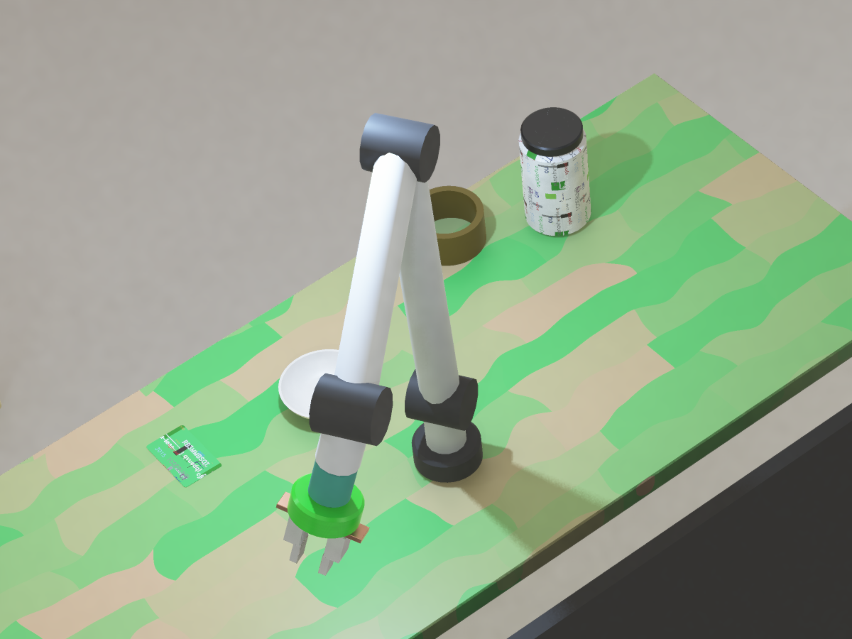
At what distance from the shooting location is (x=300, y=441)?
13.410 ft

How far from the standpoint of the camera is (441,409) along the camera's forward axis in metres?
3.943

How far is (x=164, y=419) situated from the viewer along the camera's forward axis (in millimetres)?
4130

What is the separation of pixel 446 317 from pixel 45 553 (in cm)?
56.3

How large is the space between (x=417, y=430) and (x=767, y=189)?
0.599 meters

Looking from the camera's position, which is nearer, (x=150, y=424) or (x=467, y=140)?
(x=150, y=424)

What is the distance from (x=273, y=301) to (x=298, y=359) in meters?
1.341

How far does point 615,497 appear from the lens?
3.988 meters

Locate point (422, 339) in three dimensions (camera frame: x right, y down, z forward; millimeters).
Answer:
(-4, 23, 3856)

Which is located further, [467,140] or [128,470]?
[467,140]

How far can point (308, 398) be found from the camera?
162.56 inches

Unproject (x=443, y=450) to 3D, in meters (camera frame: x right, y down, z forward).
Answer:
(0.020, 0.153, 4.005)

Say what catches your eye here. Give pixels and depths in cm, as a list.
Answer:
- card (184, 456): 408.6 cm
- jar (554, 171): 420.1 cm

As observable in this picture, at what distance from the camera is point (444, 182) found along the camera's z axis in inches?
221.86

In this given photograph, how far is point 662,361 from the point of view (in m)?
4.129

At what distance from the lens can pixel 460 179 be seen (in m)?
5.638

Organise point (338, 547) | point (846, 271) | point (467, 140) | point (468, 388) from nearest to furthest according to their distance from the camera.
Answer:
point (338, 547)
point (468, 388)
point (846, 271)
point (467, 140)

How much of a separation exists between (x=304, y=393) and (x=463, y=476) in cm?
24.2
